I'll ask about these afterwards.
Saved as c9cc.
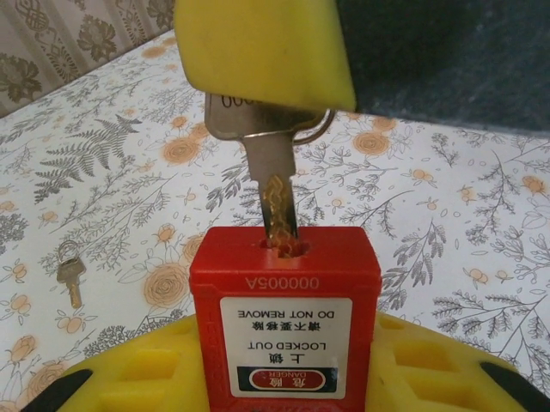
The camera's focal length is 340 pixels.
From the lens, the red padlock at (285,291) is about 6.6 centimeters away.
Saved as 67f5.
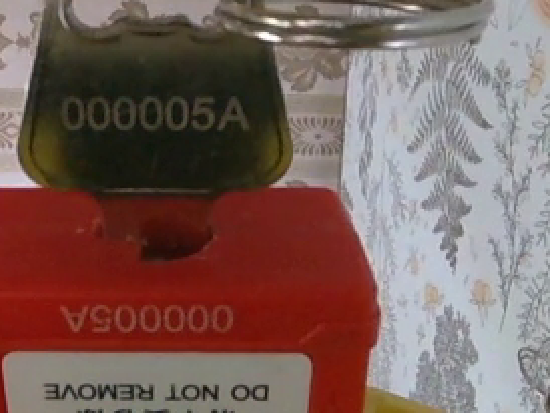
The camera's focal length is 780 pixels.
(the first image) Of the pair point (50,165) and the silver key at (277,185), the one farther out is point (50,165).
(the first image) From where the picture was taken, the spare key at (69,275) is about 29.5 centimeters away.
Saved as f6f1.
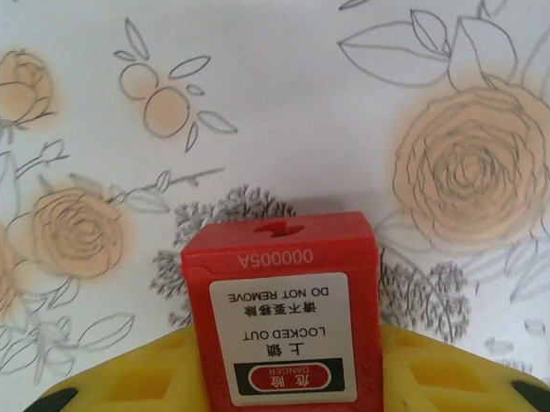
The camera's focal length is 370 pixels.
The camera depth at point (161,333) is 10.7 centimeters.
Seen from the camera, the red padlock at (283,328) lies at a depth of 7.4 centimeters.
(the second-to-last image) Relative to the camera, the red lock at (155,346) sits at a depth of 6.7 centimeters.
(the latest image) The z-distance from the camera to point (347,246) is 6.9 centimeters.
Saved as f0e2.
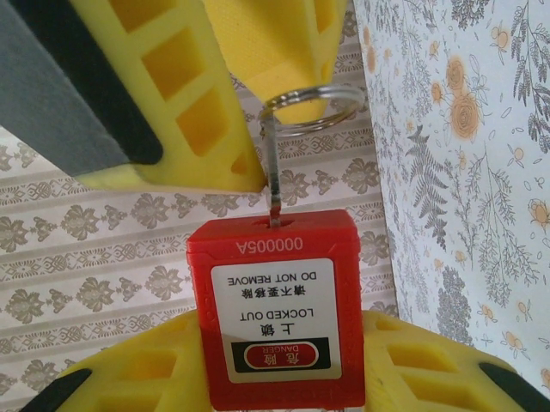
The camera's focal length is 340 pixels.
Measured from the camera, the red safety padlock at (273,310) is 7.4 centimeters away.
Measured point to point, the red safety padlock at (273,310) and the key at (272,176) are 3.0 centimeters apart.
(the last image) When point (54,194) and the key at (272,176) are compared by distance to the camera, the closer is the key at (272,176).
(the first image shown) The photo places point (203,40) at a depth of 5.3 centimeters.
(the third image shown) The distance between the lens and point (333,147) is 9.1 centimeters.
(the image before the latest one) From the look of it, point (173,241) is 10.1 centimeters from the camera.
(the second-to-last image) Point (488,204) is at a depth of 9.0 centimeters.
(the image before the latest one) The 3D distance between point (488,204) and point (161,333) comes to 9.6 centimeters.
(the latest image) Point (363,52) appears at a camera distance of 57.3 centimeters.
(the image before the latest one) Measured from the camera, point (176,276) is 10.3 centimeters away.
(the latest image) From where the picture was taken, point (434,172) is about 39.9 centimeters away.
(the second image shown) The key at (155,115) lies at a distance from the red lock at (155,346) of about 2.2 centimeters.
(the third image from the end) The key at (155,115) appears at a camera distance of 7.4 centimeters.
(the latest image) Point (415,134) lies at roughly 43.2 centimeters from the camera.
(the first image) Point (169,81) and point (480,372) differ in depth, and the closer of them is point (480,372).
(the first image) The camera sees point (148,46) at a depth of 57.1 centimeters.
